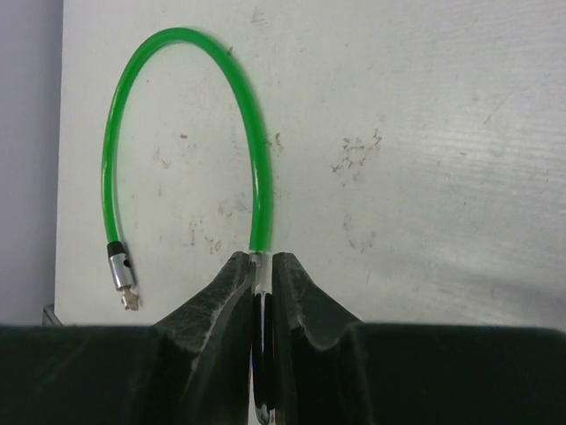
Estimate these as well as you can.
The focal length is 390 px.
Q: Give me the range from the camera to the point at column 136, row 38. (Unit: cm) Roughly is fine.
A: 42 cm
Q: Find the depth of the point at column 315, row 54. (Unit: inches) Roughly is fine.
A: 10 in
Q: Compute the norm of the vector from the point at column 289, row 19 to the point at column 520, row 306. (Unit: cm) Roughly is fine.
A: 22 cm
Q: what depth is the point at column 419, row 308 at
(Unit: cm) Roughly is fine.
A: 21 cm
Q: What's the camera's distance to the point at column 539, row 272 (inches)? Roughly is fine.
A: 7 in
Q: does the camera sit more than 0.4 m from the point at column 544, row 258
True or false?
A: false
